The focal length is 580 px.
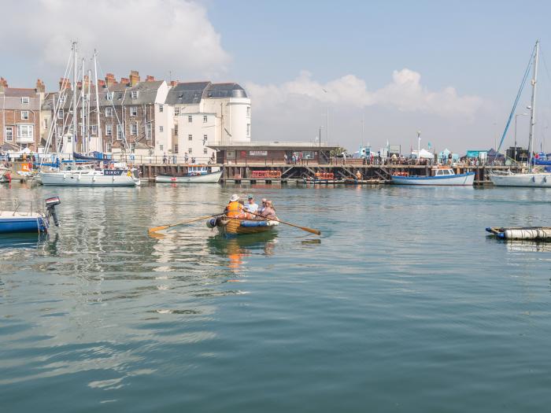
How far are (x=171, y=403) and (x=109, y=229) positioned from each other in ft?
76.4

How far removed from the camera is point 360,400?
29.2ft

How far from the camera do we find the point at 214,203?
50.3 m

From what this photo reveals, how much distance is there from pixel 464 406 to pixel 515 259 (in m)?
14.6

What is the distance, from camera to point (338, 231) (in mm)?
31016

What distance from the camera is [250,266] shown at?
66.2 feet

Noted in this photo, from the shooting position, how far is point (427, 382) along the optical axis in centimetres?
957

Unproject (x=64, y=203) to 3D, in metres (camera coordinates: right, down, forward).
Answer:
(-17.64, -0.26, 48.69)

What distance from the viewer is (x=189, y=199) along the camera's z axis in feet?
181

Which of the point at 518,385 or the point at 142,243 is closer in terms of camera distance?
the point at 518,385

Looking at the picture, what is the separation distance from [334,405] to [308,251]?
49.5 ft

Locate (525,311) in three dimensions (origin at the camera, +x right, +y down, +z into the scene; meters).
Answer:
(6.03, 2.55, 14.08)

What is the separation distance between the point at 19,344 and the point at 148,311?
3203mm

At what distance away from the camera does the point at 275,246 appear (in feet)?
81.9

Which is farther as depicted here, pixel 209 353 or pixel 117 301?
pixel 117 301

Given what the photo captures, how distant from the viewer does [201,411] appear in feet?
27.8

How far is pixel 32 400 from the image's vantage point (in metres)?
8.80

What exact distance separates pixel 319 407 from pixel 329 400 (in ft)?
1.00

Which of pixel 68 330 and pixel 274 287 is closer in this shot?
pixel 68 330

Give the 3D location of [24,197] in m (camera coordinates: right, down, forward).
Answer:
(-23.80, -0.82, 55.19)

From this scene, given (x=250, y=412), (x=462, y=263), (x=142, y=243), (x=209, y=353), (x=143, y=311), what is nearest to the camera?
(x=250, y=412)

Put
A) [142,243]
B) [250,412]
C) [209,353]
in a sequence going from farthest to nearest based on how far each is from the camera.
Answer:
[142,243] → [209,353] → [250,412]

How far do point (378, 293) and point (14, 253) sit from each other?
14.4 metres
